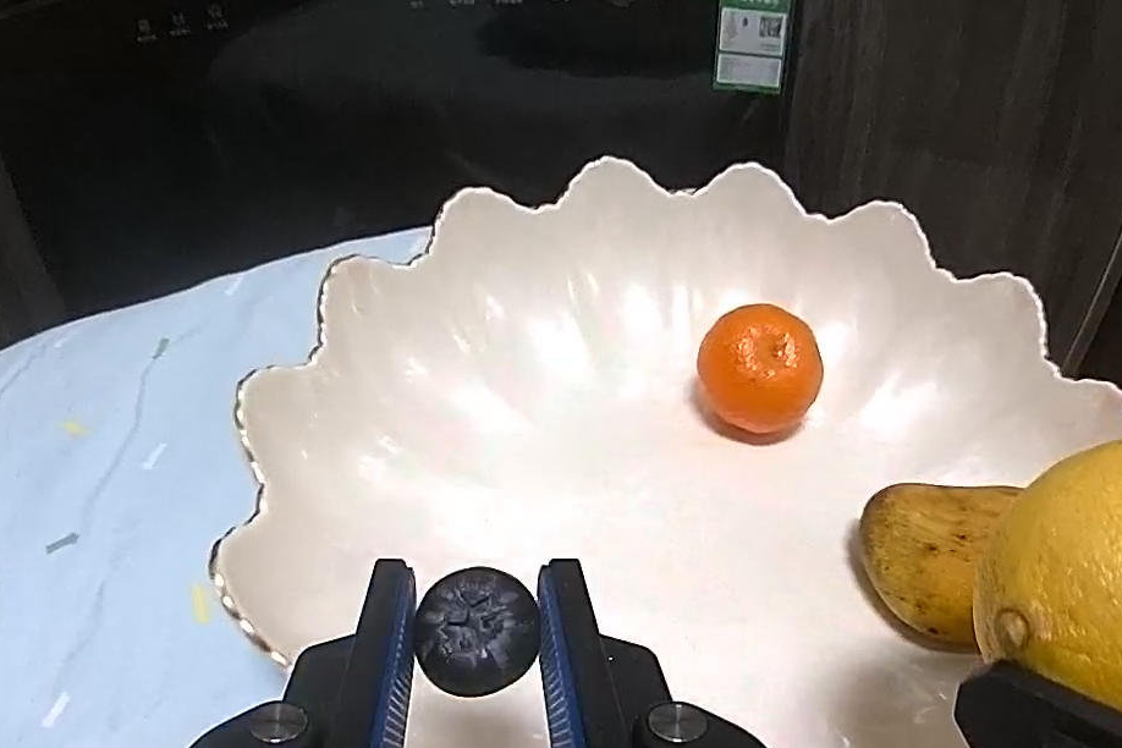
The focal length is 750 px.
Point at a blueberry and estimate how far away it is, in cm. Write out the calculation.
Location: (478, 630)
Endpoints: (477, 567), (477, 697)
Size in the image = 697 - 567 = 130 px
Actual size ~ 2.1 cm
Distance = focal length * actual size / size in the image = 750 * 2.1 / 130 = 12.1 cm
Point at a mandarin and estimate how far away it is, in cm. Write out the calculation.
Location: (759, 372)
Endpoints: (759, 303), (759, 439)
Size in the image = 439 - 303 = 136 px
Actual size ~ 4.9 cm
Distance = focal length * actual size / size in the image = 750 * 4.9 / 136 = 27.0 cm
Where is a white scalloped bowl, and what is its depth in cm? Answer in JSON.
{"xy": [521, 342], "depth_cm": 29.2}
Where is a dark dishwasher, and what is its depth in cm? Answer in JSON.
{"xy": [362, 73], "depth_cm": 44.9}
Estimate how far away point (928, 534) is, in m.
0.19
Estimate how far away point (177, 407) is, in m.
0.31
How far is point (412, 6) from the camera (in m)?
0.41
